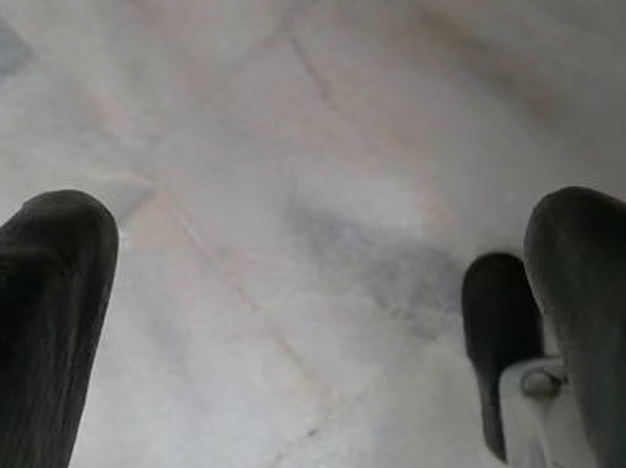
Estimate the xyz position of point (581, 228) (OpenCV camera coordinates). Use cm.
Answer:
(3.6, -0.1, 9.2)

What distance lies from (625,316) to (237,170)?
1.948 feet

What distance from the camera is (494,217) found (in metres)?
0.658

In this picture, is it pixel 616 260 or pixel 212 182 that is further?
pixel 212 182

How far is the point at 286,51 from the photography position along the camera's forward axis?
652 mm

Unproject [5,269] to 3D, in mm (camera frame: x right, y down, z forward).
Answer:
(-33, 4, 72)

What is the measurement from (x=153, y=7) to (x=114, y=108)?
0.107m

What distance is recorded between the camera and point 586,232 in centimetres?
9.1

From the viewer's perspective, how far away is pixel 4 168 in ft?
2.162

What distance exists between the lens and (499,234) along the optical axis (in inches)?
25.94

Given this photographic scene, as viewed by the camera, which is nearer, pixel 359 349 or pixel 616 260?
pixel 616 260

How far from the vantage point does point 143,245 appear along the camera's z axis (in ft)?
2.174

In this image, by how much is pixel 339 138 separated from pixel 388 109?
55 mm

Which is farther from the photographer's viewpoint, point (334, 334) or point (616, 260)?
point (334, 334)

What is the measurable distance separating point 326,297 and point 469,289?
13.5 centimetres

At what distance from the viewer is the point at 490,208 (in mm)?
658

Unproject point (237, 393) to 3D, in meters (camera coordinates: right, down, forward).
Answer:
(-0.075, 0.154, 0.669)

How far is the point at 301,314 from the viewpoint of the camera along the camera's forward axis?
66.4 centimetres

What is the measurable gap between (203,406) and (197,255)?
148 mm

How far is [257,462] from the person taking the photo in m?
0.672

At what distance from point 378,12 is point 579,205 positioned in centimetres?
59.2
